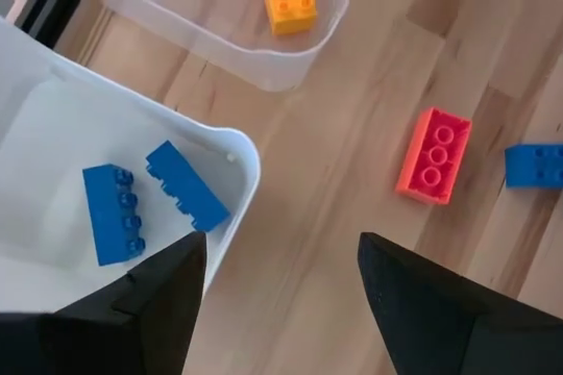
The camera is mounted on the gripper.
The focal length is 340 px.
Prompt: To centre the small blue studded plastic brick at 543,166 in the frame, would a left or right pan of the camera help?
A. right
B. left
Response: A. right

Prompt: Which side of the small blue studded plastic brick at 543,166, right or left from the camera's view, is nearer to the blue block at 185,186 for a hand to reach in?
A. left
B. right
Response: A. left

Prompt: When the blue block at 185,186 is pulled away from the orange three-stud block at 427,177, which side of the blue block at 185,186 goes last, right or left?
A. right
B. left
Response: A. right

